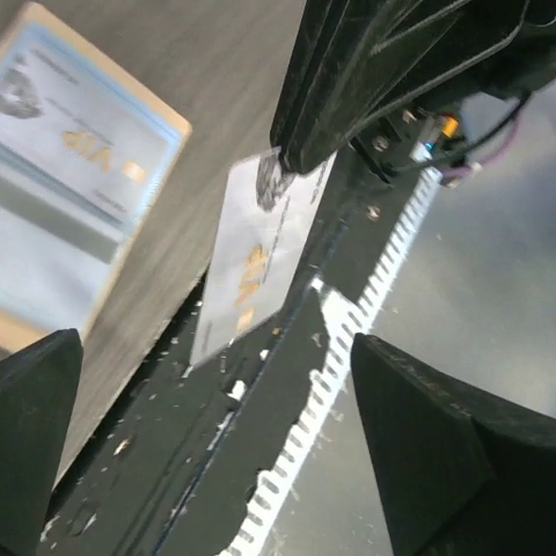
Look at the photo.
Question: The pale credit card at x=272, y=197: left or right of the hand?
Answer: Looks like right.

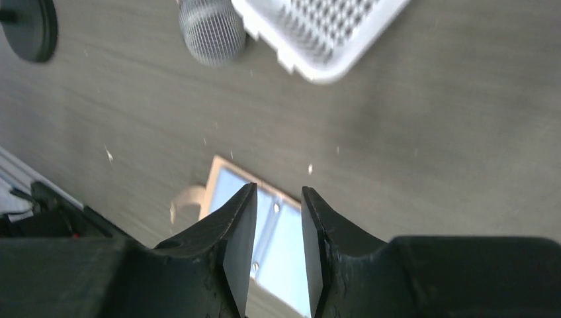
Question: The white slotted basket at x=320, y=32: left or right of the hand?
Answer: Looks like right.

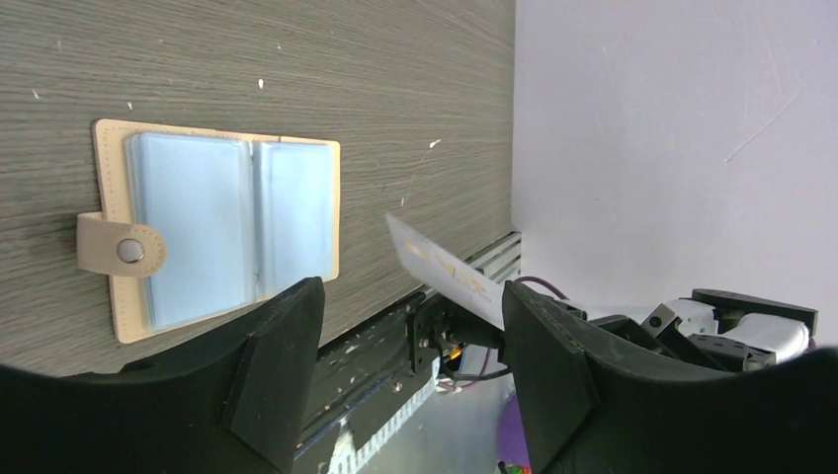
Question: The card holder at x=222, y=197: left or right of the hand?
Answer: Looks like left.

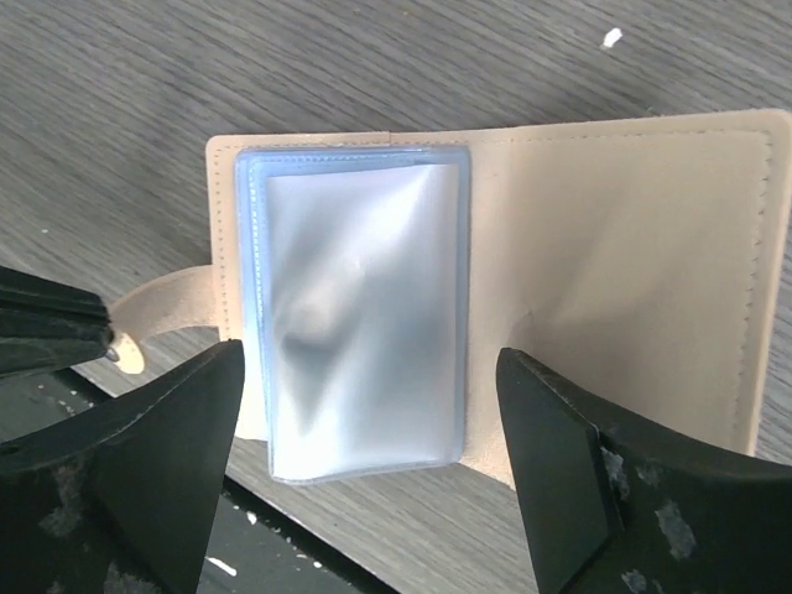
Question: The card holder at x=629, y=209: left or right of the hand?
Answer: Looks like right.

